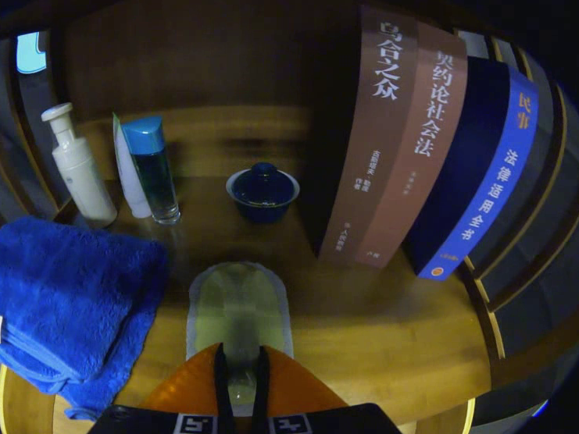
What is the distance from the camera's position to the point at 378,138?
16.0 cm

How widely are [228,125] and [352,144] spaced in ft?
0.65

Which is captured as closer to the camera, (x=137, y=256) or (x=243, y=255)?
(x=137, y=256)

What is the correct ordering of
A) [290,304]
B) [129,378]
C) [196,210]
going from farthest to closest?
[196,210] > [290,304] > [129,378]

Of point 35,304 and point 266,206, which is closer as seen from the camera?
point 35,304

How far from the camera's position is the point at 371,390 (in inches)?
5.82

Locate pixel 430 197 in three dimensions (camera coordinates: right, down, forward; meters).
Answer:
(0.146, -0.027, 0.236)

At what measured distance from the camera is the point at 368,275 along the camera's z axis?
24.4 centimetres

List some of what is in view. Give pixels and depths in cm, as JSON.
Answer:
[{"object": "white pump bottle", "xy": [79, 165], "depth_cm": 19.7}, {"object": "wooden countertop", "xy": [380, 337], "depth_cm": 18.9}, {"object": "dark blue lidded cup", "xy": [262, 193], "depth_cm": 25.8}, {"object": "folded blue towel", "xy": [59, 298], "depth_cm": 11.6}, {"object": "blue-capped bottle", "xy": [153, 169], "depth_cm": 21.8}]

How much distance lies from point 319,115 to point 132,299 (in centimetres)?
30.3

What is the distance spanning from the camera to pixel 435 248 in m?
0.22

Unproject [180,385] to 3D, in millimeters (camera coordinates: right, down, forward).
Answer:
(-39, 74, 70)

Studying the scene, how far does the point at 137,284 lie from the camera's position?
0.16m

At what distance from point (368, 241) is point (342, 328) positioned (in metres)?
0.09

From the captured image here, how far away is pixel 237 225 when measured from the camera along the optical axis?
28.4cm

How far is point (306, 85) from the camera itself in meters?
0.27

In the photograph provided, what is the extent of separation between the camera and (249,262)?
0.24 metres

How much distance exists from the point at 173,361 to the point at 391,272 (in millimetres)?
228
